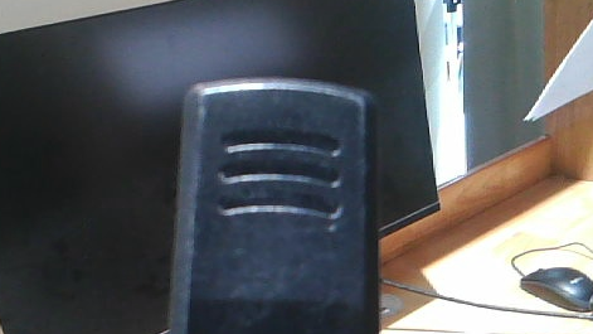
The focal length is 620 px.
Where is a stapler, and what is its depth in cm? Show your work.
Position in the image: (275, 261)
Edges: (170, 315), (377, 315)
Apparent span = 377 − 170 = 207 px
Physical span ≈ 3.1 cm
Depth = focal length × physical span / apparent span = 620 × 3.1 / 207 = 9.3 cm
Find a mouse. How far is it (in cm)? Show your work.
Position in the image: (558, 287)
Edges: (553, 304), (562, 267)
Apparent span = √((562 − 553)² + (304 − 267)²) = 38 px
Physical span ≈ 5.2 cm
Depth = focal length × physical span / apparent span = 620 × 5.2 / 38 = 84.8 cm
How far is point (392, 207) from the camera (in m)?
0.815
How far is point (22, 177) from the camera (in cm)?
54.3
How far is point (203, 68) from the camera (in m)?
0.623
